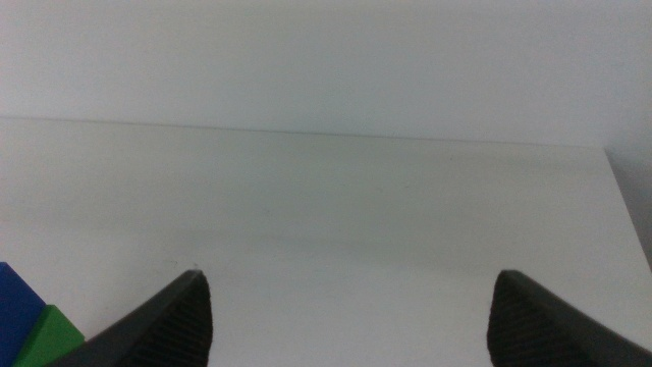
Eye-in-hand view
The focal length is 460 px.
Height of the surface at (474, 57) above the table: 117 mm.
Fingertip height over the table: 275 mm.
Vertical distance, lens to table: 381 mm.
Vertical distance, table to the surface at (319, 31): 144 mm.
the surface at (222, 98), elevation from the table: 51 mm.
